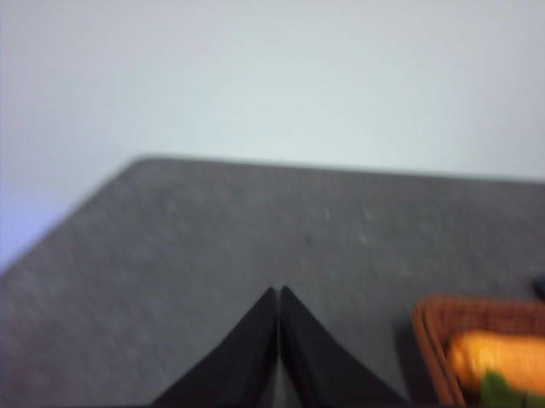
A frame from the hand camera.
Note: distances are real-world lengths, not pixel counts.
The vector from pixel (227, 125) to pixel (96, 121) has a length of 256 mm.
The vector from pixel (55, 254) to pixel (258, 253) has a length of 245 mm.
The vector from pixel (135, 135) to pixel (118, 395) has a length of 572 mm.
